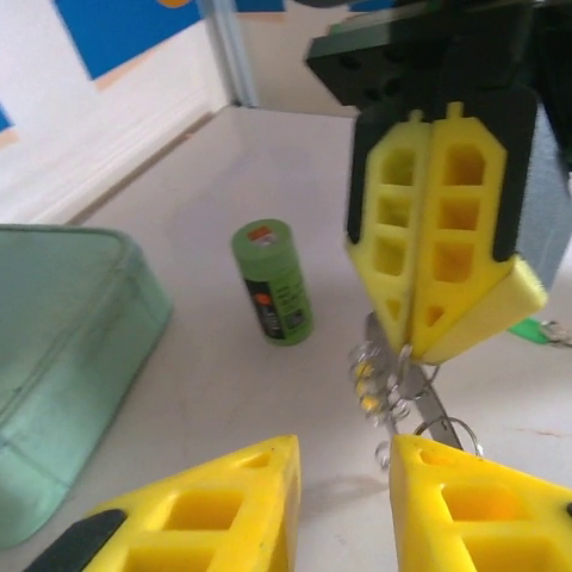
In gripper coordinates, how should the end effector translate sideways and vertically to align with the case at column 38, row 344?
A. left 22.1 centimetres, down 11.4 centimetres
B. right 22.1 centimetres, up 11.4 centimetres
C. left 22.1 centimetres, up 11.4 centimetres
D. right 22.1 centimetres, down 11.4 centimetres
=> A
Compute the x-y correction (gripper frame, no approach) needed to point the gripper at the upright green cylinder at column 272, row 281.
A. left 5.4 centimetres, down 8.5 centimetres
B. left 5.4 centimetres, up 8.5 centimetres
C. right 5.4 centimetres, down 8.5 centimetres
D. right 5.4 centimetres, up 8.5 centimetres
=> A
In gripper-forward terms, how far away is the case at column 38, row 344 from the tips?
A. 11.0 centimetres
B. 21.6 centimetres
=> B
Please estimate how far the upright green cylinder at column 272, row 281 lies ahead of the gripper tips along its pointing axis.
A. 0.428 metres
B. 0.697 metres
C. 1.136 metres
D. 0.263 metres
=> D
